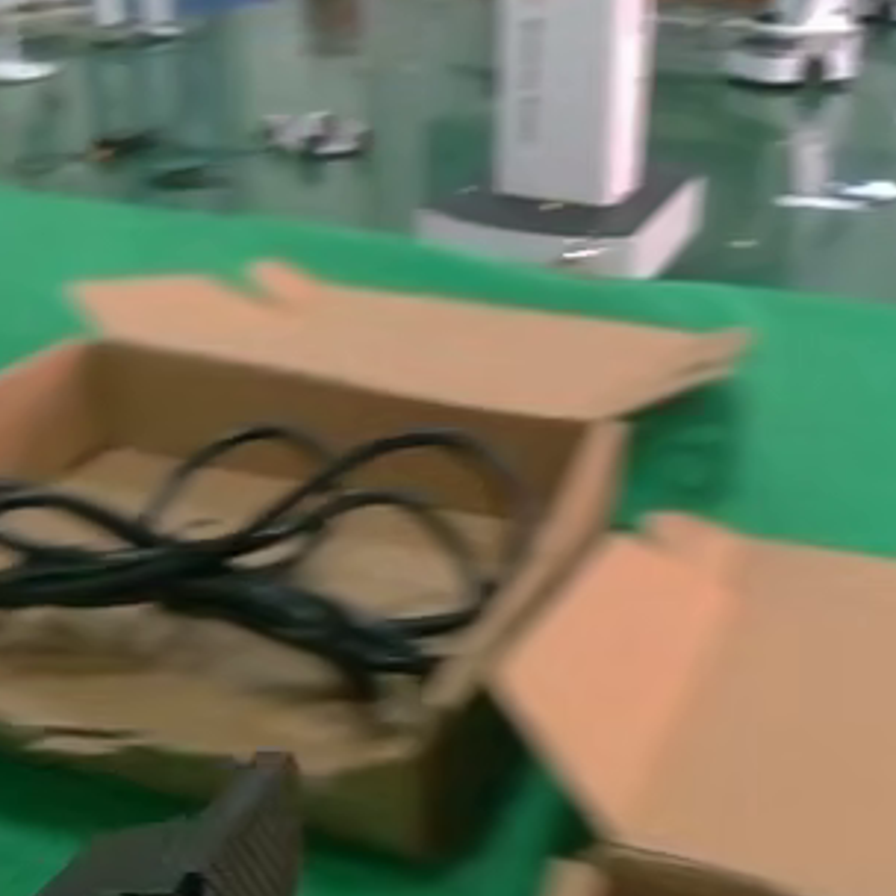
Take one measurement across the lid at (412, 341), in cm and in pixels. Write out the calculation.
Actual size ≈ 30.8 cm
Edges: (69, 290), (701, 384)
Size in pixels = √((701 − 69)² + (384 − 290)²) = 639 px
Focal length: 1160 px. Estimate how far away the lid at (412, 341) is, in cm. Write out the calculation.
Distance = focal length × actual size ÷ size in pixels = 1160 × 30.8 ÷ 639 = 55.9 cm
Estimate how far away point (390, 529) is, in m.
0.478
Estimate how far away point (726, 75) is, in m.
5.703
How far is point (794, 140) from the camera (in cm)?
461.9
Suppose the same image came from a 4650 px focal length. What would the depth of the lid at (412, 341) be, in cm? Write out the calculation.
Distance = focal length × actual size ÷ size in pixels = 4650 × 30.8 ÷ 639 = 224.1 cm
